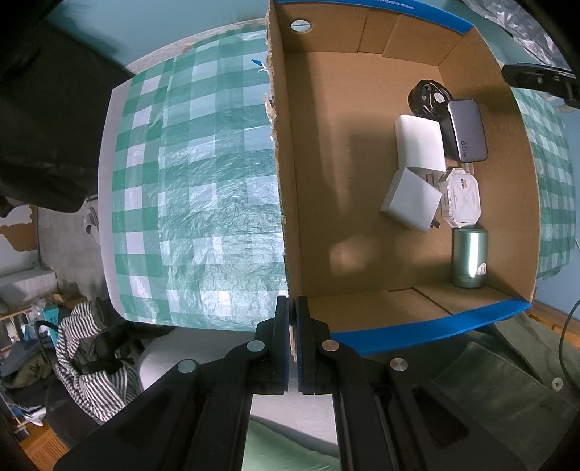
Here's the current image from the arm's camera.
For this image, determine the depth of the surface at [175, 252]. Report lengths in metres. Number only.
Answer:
0.236
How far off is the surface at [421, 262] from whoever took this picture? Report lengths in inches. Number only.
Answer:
8.4
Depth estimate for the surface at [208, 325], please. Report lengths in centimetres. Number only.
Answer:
24.0
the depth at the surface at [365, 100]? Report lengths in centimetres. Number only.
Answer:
20.0
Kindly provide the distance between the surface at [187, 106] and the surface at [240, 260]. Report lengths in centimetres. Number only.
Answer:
20.4
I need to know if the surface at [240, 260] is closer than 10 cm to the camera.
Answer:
no
